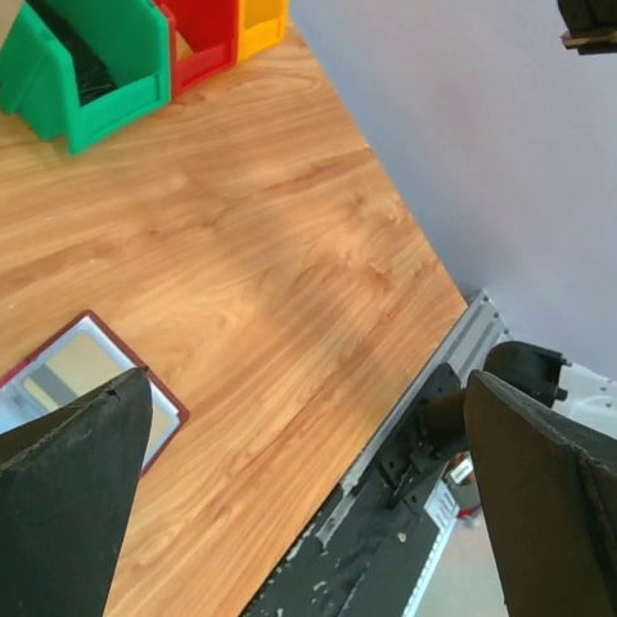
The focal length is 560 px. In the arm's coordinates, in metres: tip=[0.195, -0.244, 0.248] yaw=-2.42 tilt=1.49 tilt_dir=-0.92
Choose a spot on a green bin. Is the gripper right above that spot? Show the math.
Green bin: pixel (122, 26)
Spot straight below the gripper: (18, 524)
Offset right in the picture ≈ -0.040 m (measured in the arm's xy plane; from this camera angle, the point appears right of the landing spot)
Offset up in the picture ≈ 0.363 m
Picture right, in the arm's axes = (cos(yaw), sin(yaw)) = (cos(-2.42), sin(-2.42)) = (-0.751, -0.661)
Picture up, in the arm's axes = (-sin(yaw), cos(yaw)) = (0.661, -0.751)
Move = offset right × picture right + offset up × picture up = -0.040 × (-0.751, -0.661) + 0.363 × (0.661, -0.751) = (0.270, -0.246) m
New position = tip + move = (0.195, -0.244) + (0.270, -0.246) = (0.465, -0.490) m
Length of the move = √(0.270² + (-0.246)²) = 0.365 m
Lined up (within 0.02 m)? 0.365 ≥ 0.02, so no
